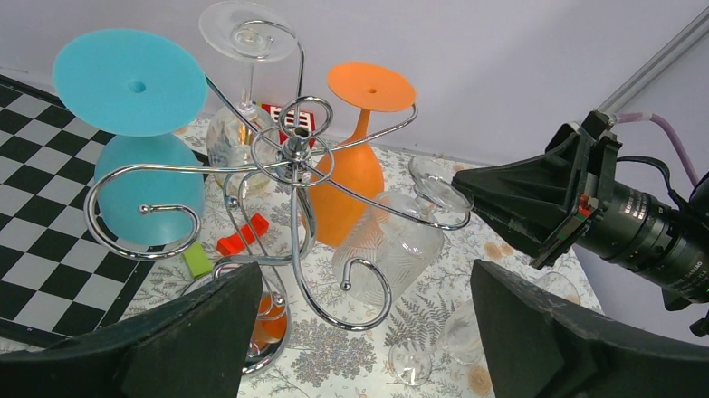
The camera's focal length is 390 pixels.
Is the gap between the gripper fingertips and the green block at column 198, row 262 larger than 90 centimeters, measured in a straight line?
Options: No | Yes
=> No
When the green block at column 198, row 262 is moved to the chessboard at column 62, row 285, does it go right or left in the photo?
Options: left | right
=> left
